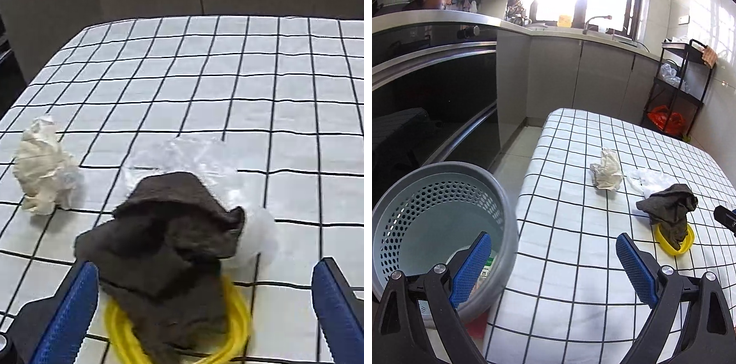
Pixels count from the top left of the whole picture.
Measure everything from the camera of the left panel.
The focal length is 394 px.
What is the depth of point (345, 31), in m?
0.44
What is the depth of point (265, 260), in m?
0.23
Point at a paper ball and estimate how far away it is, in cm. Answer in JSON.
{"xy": [43, 174], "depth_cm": 26.5}
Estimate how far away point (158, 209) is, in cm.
18.9
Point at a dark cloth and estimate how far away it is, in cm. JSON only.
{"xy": [171, 270], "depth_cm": 18.9}
